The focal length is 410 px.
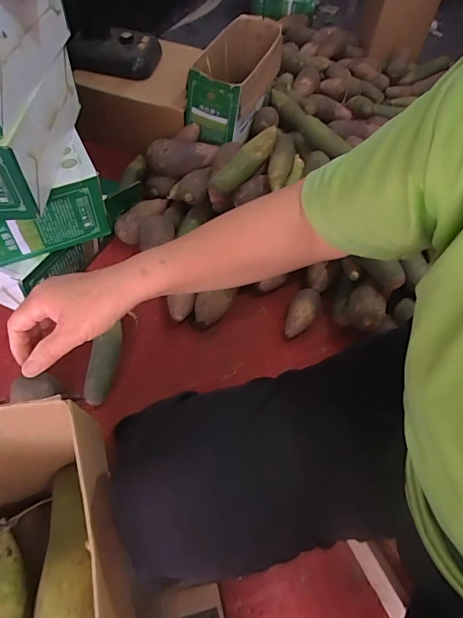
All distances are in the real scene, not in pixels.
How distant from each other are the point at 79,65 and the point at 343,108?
813 mm

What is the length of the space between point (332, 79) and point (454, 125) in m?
1.36

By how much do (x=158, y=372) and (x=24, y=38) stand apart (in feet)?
1.91

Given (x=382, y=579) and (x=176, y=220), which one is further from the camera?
(x=176, y=220)

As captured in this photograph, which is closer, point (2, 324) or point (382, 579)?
point (382, 579)

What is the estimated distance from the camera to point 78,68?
3.396 feet

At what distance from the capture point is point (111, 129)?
3.607ft

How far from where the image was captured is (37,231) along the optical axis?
73.2 cm

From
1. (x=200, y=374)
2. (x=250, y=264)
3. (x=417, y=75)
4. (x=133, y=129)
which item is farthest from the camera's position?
(x=417, y=75)

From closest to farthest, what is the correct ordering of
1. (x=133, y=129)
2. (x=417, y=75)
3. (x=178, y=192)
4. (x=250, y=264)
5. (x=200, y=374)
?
(x=250, y=264)
(x=200, y=374)
(x=178, y=192)
(x=133, y=129)
(x=417, y=75)

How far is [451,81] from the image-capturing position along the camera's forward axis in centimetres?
24.7

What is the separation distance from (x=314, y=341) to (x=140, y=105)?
2.486ft

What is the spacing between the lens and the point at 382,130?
0.31 m

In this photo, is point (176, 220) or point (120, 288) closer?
point (120, 288)

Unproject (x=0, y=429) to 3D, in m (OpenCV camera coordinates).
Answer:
(-0.216, 0.111, 0.393)

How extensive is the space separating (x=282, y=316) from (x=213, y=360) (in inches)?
6.91

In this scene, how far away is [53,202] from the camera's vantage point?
702 millimetres

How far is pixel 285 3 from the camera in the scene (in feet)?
5.37

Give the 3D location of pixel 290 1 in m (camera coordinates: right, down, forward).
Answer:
(0.246, -1.286, 1.631)

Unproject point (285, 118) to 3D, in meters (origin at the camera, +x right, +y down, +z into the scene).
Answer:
(0.163, -0.576, 1.206)

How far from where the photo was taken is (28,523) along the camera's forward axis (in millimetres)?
489

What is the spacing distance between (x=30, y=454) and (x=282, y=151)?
0.75 metres

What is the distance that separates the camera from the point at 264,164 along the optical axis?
90.4 cm
